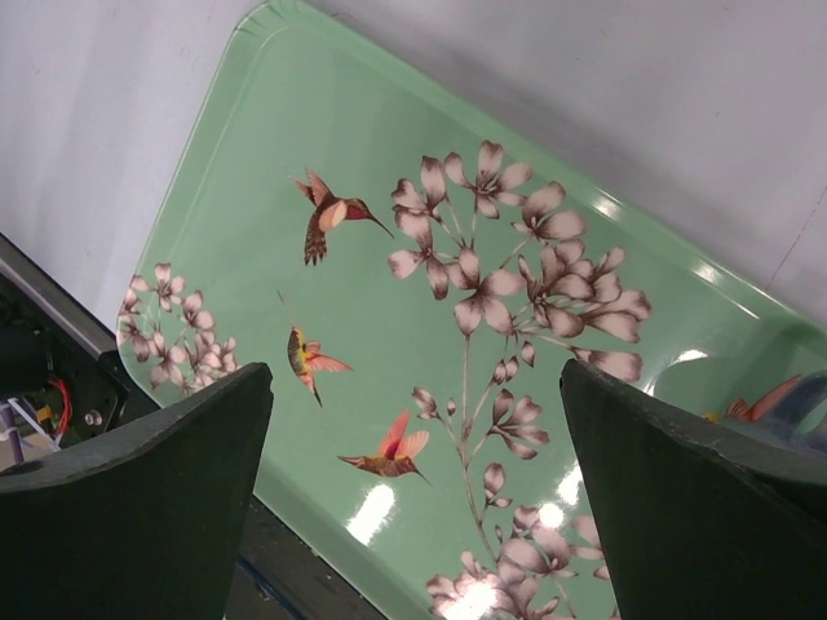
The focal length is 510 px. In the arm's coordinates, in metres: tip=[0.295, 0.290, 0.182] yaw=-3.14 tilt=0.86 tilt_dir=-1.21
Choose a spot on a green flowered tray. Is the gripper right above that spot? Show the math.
Green flowered tray: at (420, 464)
Spot straight below the gripper: (519, 315)
Error right in the image ≈ -0.065 m
Error up in the image ≈ -0.102 m
Image right, in the arm's axes = (cos(yaw), sin(yaw)) = (cos(-3.14), sin(-3.14)) = (-1.000, -0.002)
Image up, in the arm's axes = (-sin(yaw), cos(yaw)) = (0.002, -1.000)
Move = error right × image right + error up × image up = -0.065 × (-1.000, -0.002) + (-0.102) × (0.002, -1.000) = (0.065, 0.102) m
Goal = tip + move = (0.295, 0.290) + (0.065, 0.102) = (0.360, 0.392) m
Distance to move = √(0.065² + 0.102²) = 0.121 m
Lined up (within 0.02 m)? 0.121 ≥ 0.02, so no
